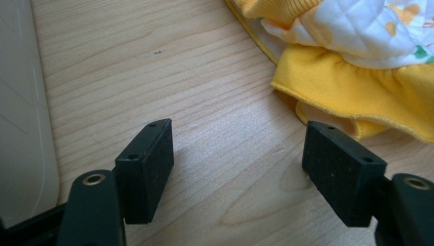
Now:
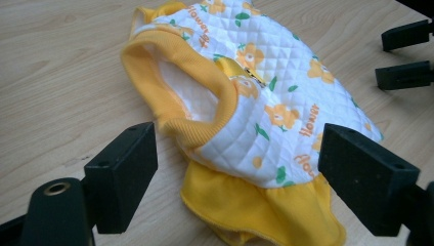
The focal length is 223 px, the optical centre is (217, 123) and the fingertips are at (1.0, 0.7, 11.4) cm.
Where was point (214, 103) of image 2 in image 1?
out of view
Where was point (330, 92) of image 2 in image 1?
out of view
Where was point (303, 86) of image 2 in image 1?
out of view
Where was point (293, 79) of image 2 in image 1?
out of view
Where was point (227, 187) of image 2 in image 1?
[336, 74]
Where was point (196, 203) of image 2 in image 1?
[297, 88]
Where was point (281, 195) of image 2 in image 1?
[427, 70]
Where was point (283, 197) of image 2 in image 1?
[429, 72]
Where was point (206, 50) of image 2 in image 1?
out of view
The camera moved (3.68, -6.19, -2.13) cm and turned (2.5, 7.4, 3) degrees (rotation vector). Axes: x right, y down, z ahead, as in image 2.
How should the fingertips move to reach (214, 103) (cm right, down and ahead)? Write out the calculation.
Match in image 1: out of view, so can't triangulate
Estimated depth: about 16.0 cm
Right of the camera = (x - centre x) * depth / focal length = (214 - 217) * 16.0 / 223 = -0.2 cm
Down from the camera = (y - centre y) * depth / focal length = (103 - 123) * 16.0 / 223 = -1.4 cm
Offset = (right, down, depth) - fingertips = (-0.2, -1.4, 16.0) - (1.0, 0.7, 11.4) = (-1.2, -2.1, 4.6) cm
Would the fingertips close on that exact spot? no
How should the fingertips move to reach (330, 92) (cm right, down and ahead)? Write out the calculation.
Match in image 1: out of view, so can't triangulate
Estimated depth: about 17.8 cm
Right of the camera = (x - centre x) * depth / focal length = (330 - 217) * 17.8 / 223 = 9.0 cm
Down from the camera = (y - centre y) * depth / focal length = (92 - 123) * 17.8 / 223 = -2.5 cm
Offset = (right, down, depth) - fingertips = (9.0, -2.5, 17.8) - (1.0, 0.7, 11.4) = (8.0, -3.2, 6.4) cm
Would the fingertips close on that exact spot? no
